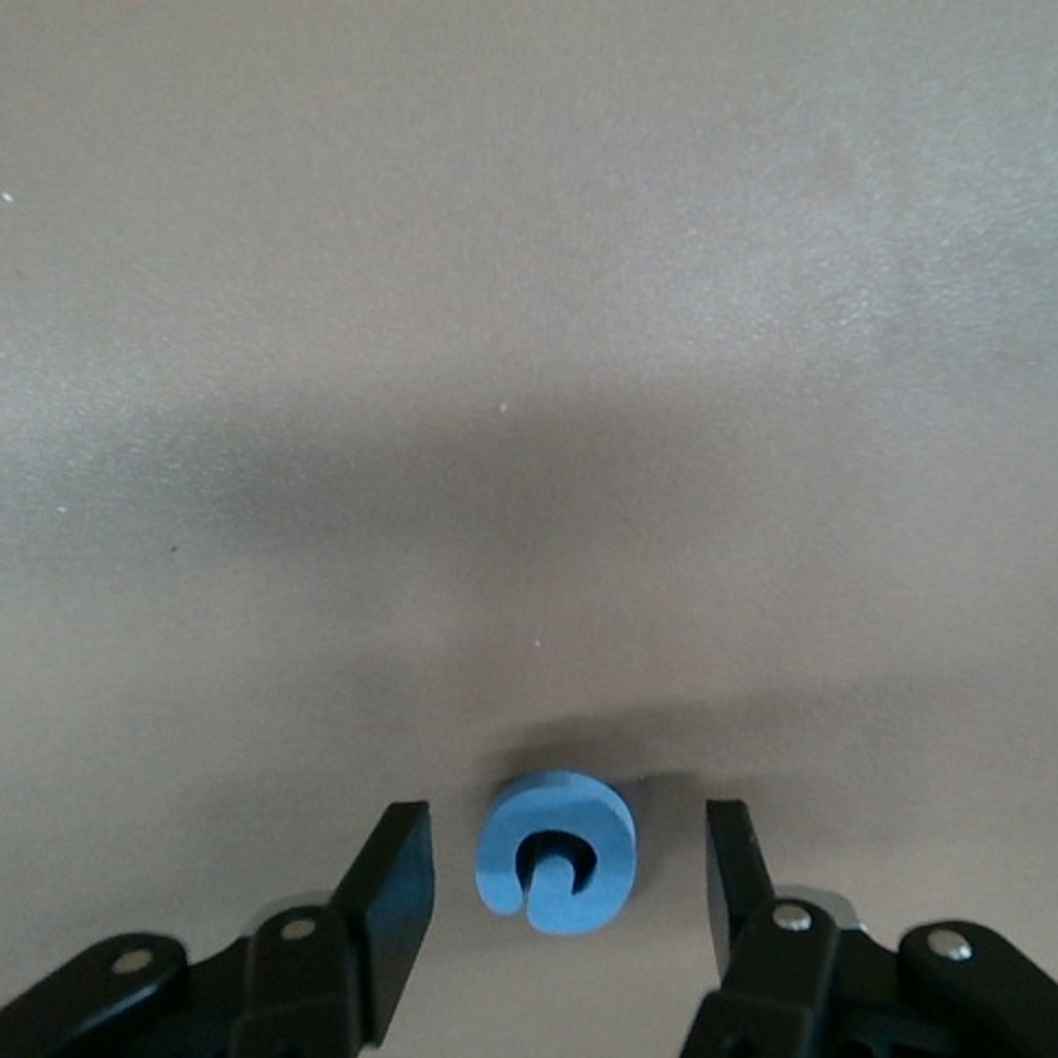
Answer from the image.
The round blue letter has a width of 31 mm.
